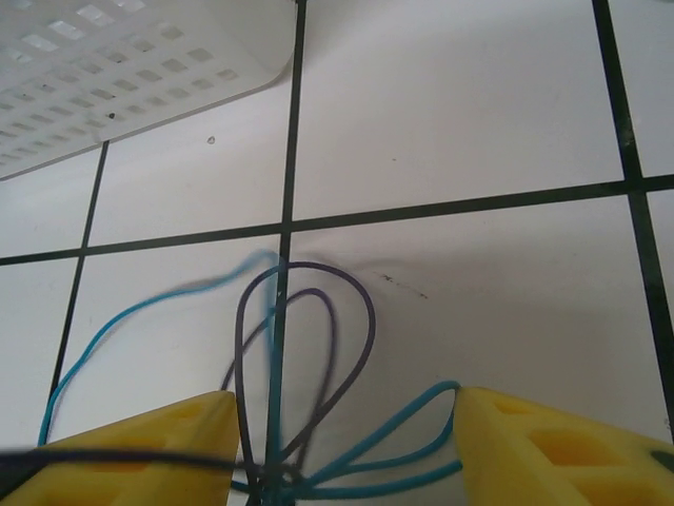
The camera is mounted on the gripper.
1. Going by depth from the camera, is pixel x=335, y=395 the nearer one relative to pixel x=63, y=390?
yes
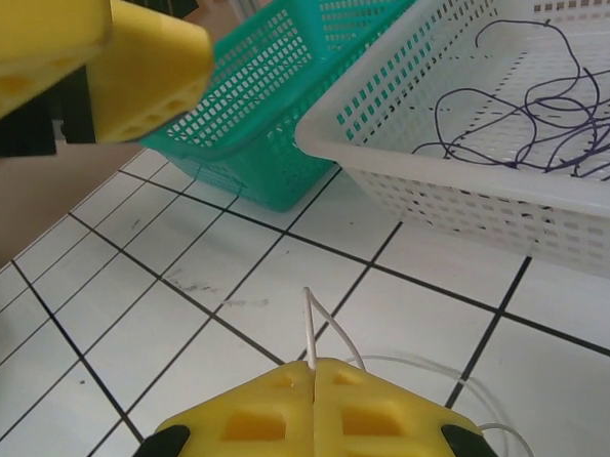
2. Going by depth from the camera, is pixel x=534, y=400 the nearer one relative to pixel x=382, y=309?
yes
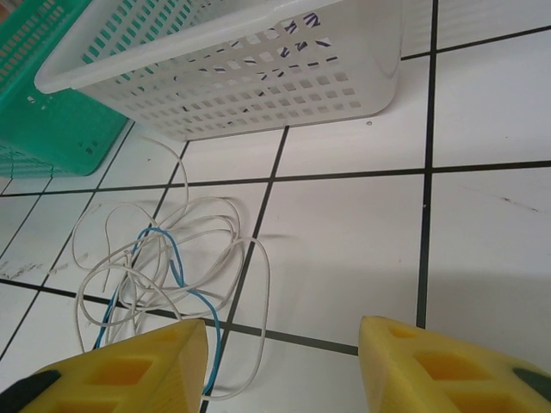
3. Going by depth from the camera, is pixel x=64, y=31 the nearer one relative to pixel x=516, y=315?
no
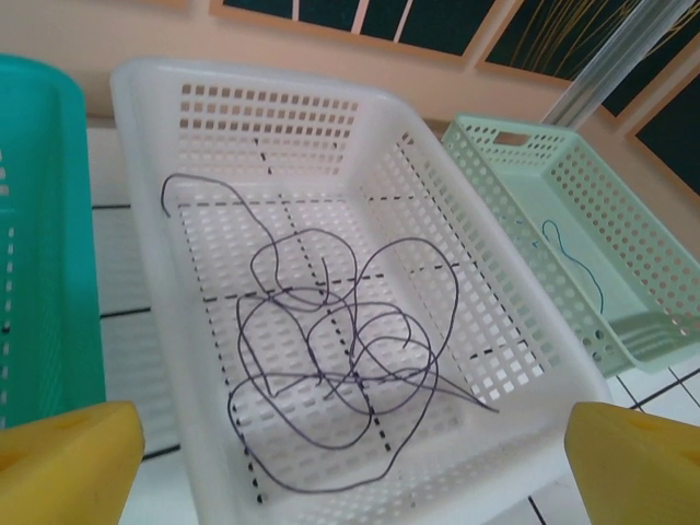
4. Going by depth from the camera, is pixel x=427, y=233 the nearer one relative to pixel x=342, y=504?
no
